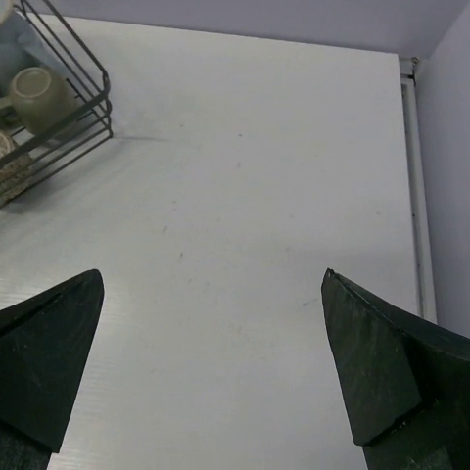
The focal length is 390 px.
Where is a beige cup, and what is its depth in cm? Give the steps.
Pixel: (41, 98)
Opposite edges: (1, 121), (63, 80)
Size in the image = √((63 - 1)² + (121 - 80)²) = 74 px
Physical size ≈ 8.2 cm
Depth = focal length × physical size / size in the image = 390 × 8.2 / 74 = 43.2 cm
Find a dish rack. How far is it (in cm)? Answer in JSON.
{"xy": [77, 134], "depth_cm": 43.3}
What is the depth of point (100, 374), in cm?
38.7
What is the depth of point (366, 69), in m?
0.531
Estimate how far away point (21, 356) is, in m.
0.092
